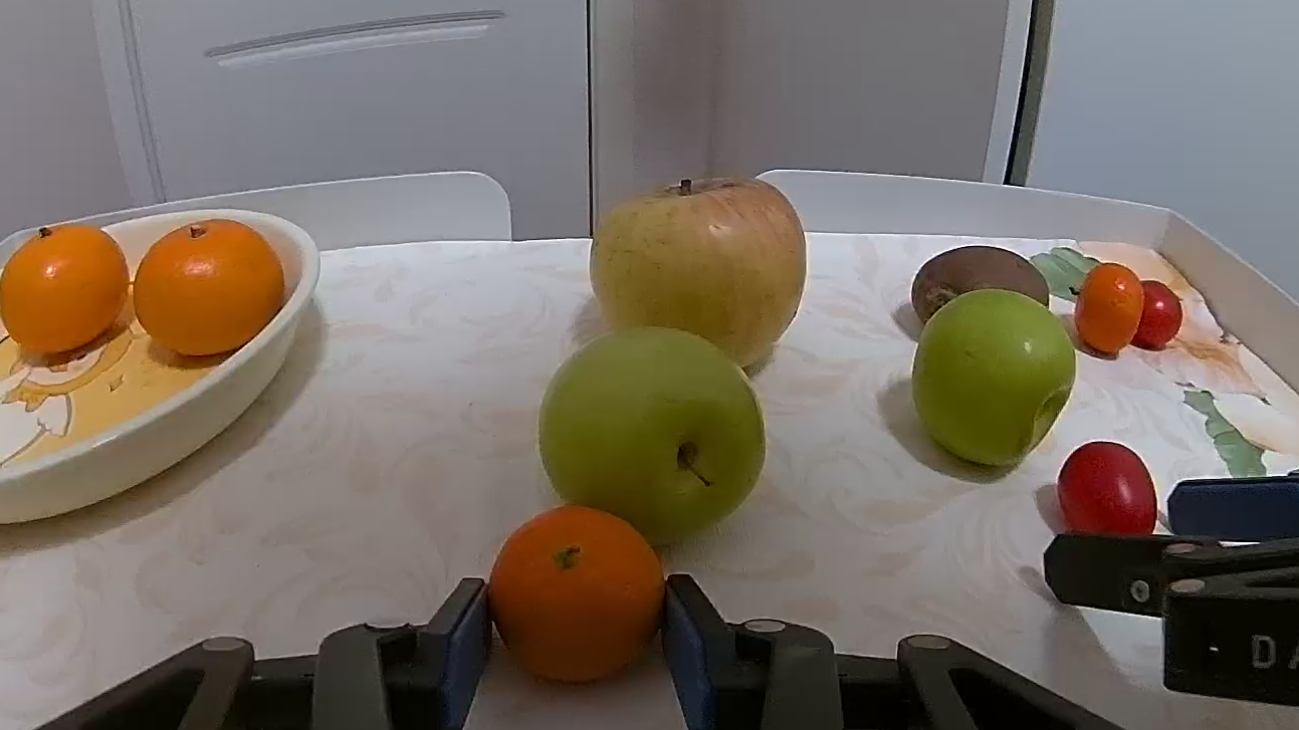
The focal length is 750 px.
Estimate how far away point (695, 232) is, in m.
0.220
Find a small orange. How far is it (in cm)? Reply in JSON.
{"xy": [576, 593], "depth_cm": 13.7}
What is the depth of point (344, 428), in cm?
23.3
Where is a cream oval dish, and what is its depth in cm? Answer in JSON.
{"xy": [35, 510], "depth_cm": 17.6}
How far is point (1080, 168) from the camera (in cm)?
39.3
